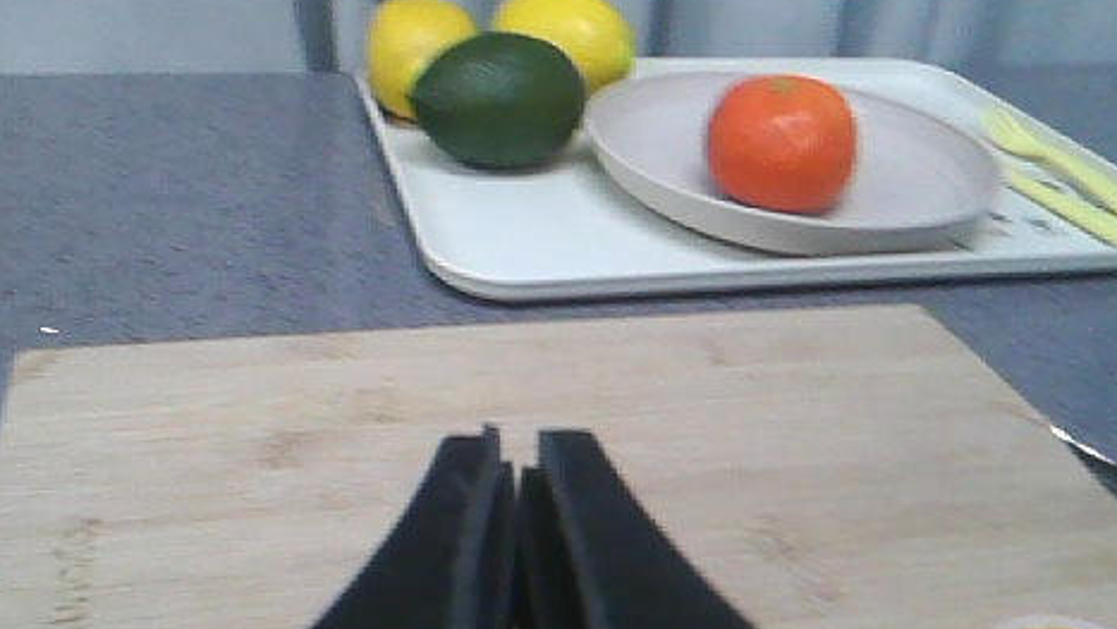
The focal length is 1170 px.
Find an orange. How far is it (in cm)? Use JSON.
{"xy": [783, 127], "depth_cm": 52.4}
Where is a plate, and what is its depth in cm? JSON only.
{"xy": [926, 180], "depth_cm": 60.6}
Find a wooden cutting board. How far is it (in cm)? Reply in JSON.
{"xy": [187, 493], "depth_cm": 32.6}
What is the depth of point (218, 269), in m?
0.47
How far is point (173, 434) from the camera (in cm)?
35.0
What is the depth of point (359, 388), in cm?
37.8
